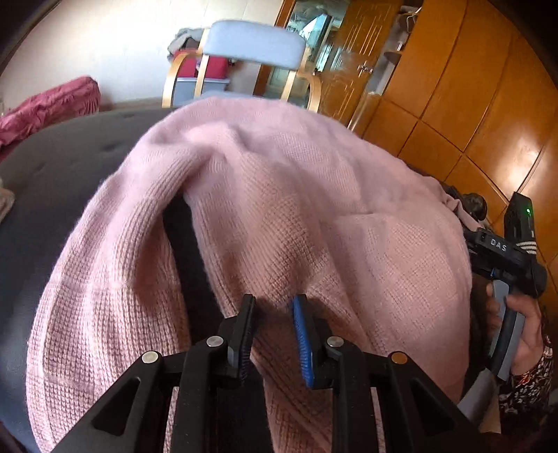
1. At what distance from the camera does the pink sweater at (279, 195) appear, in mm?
145 mm
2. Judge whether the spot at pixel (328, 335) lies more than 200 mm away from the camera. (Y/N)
N
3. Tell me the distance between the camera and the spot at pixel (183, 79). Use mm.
1373 mm
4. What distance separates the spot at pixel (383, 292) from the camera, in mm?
149 mm
